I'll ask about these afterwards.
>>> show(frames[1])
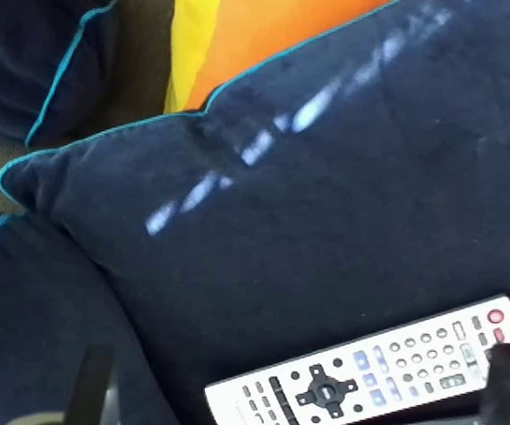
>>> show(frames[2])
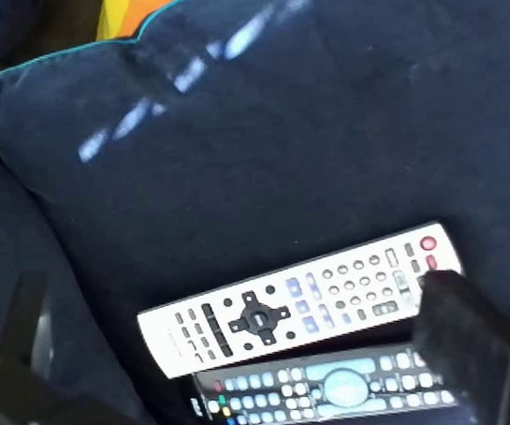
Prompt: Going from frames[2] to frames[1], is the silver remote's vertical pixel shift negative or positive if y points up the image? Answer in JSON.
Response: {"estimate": "negative"}

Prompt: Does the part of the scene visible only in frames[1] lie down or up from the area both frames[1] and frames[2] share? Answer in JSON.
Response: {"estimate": "up"}

